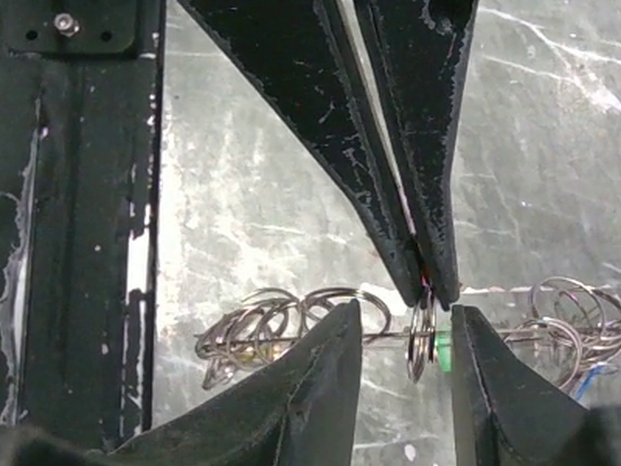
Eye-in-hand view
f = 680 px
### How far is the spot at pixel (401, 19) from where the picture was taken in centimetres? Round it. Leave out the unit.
10

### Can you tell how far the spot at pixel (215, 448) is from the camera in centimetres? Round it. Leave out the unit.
8

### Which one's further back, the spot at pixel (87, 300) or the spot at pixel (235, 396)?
spot at pixel (87, 300)

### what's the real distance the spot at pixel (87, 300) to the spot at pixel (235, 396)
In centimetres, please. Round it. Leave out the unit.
30

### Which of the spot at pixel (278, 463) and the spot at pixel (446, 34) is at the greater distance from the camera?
spot at pixel (446, 34)

